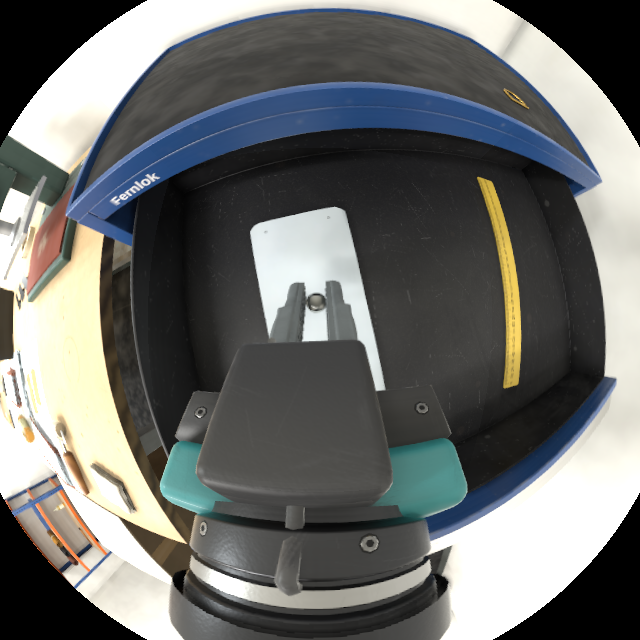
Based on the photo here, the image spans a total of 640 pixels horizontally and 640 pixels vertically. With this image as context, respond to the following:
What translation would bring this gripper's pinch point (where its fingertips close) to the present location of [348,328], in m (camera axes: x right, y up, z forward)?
(0.018, -0.026, -0.059)

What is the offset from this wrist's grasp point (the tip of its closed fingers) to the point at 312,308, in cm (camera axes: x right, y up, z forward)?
(-0.2, -1.3, -0.3)

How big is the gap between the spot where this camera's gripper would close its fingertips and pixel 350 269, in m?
0.070

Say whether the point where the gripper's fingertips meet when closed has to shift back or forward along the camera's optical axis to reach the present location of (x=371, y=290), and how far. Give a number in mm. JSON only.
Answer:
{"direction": "forward", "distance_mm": 54}

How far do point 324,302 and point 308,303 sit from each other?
1.2cm

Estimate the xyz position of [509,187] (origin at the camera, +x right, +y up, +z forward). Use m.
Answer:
(0.323, 0.226, 0.224)

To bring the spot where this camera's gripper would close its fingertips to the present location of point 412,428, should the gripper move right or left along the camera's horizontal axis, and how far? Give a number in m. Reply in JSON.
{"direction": "right", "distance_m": 0.028}

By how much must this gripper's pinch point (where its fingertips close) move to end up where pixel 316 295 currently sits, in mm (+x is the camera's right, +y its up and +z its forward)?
(1, -4, -3)

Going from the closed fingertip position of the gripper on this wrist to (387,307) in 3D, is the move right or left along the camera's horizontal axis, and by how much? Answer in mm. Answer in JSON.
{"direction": "right", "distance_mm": 74}

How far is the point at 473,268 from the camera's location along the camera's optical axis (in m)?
0.220

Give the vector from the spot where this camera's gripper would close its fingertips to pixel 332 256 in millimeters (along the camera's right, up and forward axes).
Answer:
(16, 44, 53)

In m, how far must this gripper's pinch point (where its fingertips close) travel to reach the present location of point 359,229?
0.107

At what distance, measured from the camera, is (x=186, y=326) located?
0.220 metres

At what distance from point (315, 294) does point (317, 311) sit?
0.013 metres

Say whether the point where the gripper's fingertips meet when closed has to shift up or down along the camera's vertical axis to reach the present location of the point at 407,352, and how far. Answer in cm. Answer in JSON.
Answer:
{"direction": "down", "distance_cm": 5.7}

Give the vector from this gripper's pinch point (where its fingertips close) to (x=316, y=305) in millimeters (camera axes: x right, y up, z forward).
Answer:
(1, -11, -4)

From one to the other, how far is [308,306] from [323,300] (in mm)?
12

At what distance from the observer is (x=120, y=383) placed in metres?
0.201

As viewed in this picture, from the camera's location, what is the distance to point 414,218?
22.4 centimetres

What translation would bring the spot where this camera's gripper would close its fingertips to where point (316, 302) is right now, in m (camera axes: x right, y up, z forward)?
(0.001, -0.009, -0.004)
